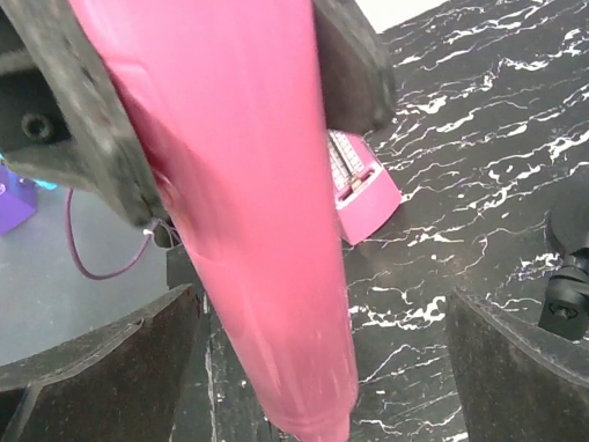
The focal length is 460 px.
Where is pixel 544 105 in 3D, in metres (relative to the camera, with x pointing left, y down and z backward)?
(-0.327, -0.151, -0.574)

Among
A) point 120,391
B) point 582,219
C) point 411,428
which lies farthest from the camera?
point 582,219

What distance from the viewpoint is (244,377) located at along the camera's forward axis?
526 millimetres

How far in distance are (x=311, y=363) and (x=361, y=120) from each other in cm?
6.0

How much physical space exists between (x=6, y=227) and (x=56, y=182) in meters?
0.957

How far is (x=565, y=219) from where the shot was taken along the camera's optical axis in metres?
0.460

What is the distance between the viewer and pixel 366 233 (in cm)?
56.4

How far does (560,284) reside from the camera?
0.592ft

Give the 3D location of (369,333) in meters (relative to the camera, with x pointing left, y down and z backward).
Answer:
(-0.083, 0.124, -0.492)

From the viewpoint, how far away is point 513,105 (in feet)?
1.949

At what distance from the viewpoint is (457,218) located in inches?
20.87

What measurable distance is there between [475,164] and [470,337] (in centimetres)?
49.6

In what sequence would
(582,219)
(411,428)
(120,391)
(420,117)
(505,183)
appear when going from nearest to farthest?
(120,391) → (411,428) → (582,219) → (505,183) → (420,117)

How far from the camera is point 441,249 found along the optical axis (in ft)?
1.691

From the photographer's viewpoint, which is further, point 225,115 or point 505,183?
point 505,183

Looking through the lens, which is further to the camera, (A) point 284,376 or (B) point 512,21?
(B) point 512,21

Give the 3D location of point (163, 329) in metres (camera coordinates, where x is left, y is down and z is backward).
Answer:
(0.033, 0.027, -0.115)

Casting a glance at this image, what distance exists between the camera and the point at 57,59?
0.063 m

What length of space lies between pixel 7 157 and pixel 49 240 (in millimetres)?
827

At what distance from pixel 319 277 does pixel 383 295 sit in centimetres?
43.6

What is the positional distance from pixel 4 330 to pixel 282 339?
814mm

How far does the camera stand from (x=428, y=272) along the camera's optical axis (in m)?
0.506

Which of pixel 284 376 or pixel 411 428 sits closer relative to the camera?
pixel 284 376
